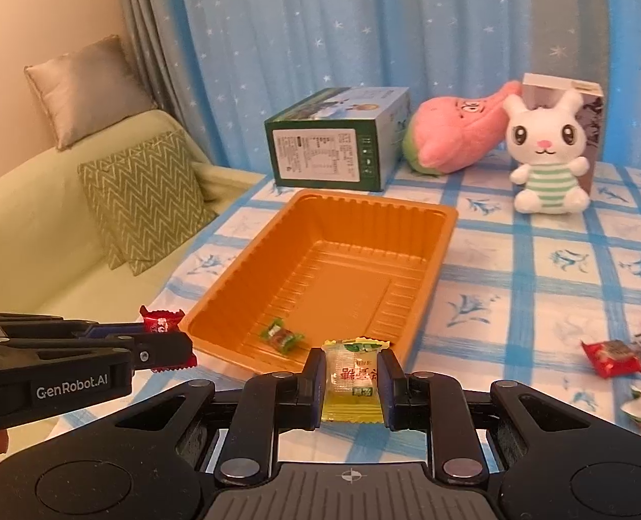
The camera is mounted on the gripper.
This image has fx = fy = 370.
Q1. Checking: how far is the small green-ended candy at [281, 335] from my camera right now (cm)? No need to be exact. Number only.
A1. 39

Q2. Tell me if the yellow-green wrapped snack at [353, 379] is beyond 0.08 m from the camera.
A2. yep

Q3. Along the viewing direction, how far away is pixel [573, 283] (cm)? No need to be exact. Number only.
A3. 38

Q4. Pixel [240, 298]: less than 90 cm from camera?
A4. yep

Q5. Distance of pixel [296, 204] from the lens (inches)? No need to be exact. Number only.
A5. 19

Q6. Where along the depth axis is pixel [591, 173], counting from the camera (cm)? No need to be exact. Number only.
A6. 49

